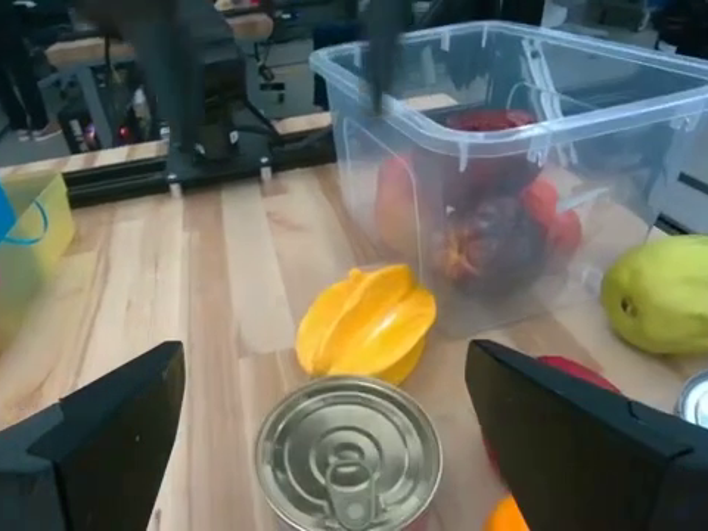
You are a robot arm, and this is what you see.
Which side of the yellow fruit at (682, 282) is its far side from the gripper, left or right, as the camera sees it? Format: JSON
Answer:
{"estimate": "right"}
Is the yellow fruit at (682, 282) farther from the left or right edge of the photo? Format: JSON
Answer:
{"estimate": "left"}
